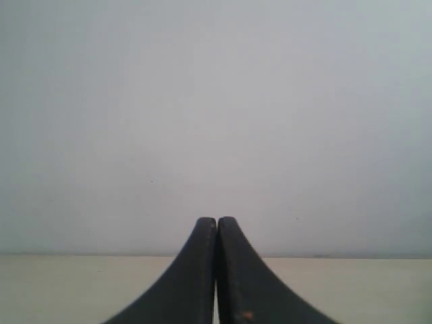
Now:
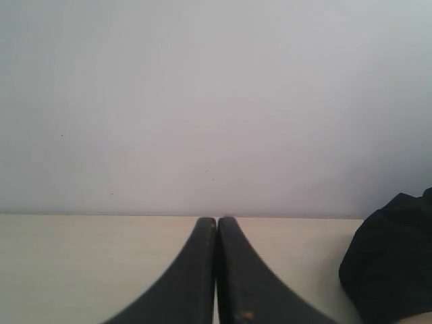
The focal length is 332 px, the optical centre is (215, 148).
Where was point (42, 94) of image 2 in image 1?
[139, 144]
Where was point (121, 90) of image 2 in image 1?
[206, 134]
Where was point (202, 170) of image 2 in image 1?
[288, 208]
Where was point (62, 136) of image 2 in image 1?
[156, 180]
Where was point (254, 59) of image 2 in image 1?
[336, 93]
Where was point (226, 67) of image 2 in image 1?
[306, 103]
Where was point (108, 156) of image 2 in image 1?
[196, 198]
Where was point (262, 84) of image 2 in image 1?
[346, 116]
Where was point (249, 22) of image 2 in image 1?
[328, 58]
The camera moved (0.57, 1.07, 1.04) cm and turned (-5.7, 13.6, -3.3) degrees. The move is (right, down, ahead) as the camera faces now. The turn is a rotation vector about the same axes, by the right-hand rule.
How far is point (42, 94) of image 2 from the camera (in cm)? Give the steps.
Match in image 1: (139, 144)
Lens distortion: small
Without the rotation = (139, 144) rotated by (5.7, -13.6, 3.3) degrees = (50, 102)
Shift in x = 50 − 42 = 8 px, too small to triangulate
Depth ≈ 58.7 cm
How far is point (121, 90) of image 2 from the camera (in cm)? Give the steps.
Match in image 1: (206, 134)
Lens distortion: small
Without the rotation = (206, 134) rotated by (5.7, -13.6, 3.3) degrees = (126, 97)
Shift in y = 97 − 90 = 7 px, too small to triangulate
Depth ≈ 59.4 cm
